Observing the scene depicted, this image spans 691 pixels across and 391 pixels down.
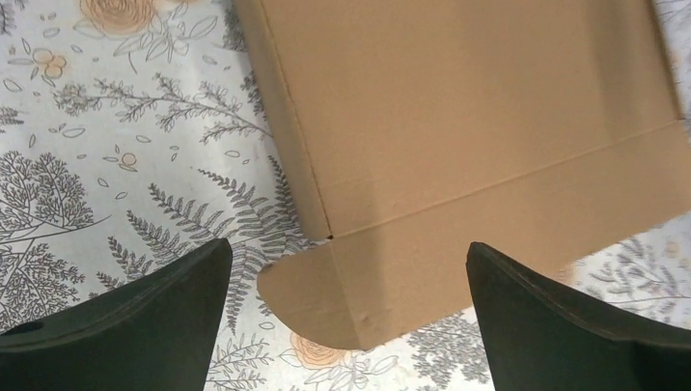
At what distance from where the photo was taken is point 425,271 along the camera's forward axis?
8.65 inches

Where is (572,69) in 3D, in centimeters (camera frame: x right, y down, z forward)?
(14.0, -7.7, 25.0)

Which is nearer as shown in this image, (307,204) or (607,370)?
(607,370)

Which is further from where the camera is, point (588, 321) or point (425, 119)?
point (425, 119)

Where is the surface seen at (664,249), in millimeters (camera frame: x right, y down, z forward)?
(272, 46, 343)

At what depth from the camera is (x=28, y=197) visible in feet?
0.760

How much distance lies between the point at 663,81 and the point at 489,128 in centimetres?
14.1

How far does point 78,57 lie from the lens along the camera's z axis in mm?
240

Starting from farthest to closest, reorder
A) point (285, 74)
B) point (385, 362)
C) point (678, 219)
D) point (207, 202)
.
point (678, 219) → point (385, 362) → point (207, 202) → point (285, 74)

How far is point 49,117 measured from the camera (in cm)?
23.6

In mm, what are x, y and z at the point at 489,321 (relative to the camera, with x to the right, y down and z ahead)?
(44, 38, 125)

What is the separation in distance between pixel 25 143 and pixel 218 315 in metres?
0.178

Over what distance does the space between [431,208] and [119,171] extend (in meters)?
0.180

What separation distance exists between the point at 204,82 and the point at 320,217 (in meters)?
0.119

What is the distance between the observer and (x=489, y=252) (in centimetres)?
13.0

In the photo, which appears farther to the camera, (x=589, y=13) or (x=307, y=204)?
(x=589, y=13)

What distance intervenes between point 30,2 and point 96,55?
4.3 cm

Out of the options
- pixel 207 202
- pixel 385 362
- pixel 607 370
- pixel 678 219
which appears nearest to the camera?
pixel 607 370

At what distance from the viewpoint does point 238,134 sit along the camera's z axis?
26.1 centimetres

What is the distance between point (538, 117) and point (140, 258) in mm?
249

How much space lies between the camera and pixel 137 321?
0.087 meters

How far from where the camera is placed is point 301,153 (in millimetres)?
209

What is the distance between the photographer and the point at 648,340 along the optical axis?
62 millimetres
